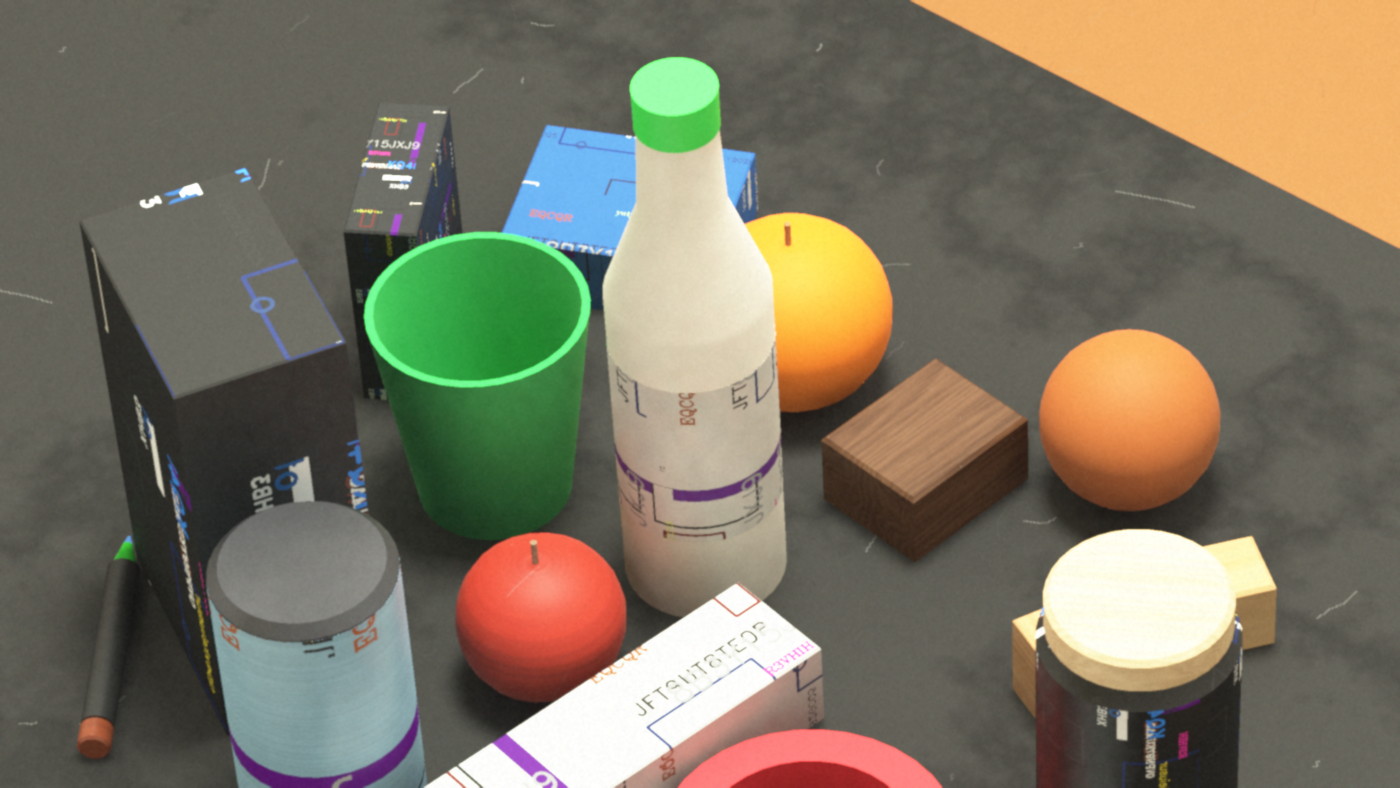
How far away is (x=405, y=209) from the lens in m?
2.006

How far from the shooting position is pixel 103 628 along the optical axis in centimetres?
196.3

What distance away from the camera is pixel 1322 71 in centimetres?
325.1

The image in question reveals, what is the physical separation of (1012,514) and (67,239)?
405 mm

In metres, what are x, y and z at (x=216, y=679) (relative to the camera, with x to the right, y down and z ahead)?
(-0.172, 0.102, 1.920)

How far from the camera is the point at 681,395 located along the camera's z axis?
74.40 inches

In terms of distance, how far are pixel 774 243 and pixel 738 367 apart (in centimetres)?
13.1

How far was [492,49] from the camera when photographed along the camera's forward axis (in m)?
2.206

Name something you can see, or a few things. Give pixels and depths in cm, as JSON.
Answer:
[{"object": "bottle", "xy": [692, 362], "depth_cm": 187.9}, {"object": "ball", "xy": [1129, 420], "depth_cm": 195.2}]

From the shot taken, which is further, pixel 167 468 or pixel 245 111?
pixel 245 111

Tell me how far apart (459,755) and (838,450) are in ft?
0.602

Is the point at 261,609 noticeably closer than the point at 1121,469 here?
Yes

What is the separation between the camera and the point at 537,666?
1.908 meters

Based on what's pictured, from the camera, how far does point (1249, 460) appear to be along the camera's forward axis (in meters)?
2.014

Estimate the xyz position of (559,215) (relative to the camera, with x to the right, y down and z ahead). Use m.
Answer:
(-0.054, -0.069, 2.084)

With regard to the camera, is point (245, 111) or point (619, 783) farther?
point (245, 111)

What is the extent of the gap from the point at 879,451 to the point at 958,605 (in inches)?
2.52

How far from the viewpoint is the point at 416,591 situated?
78.17 inches
